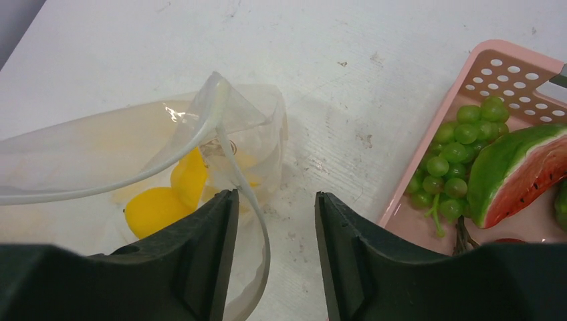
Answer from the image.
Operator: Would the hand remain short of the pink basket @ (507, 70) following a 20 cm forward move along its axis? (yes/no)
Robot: No
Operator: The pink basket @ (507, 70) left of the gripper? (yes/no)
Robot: No
